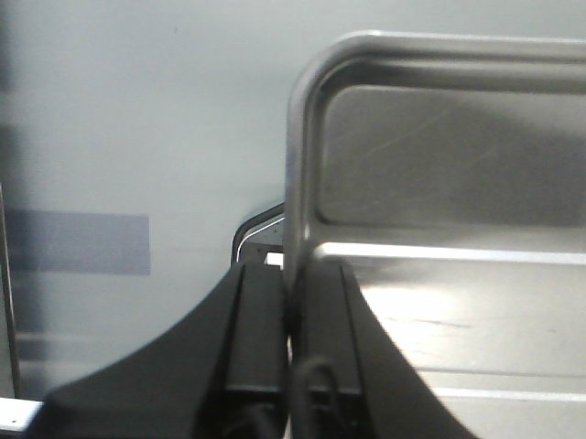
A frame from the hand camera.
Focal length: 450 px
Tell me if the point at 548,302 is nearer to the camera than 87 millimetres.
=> No
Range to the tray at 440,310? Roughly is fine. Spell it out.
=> One hundred fifty-four millimetres
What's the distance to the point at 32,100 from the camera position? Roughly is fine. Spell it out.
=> One thousand twenty-seven millimetres
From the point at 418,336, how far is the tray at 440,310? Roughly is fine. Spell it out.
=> Fifteen millimetres
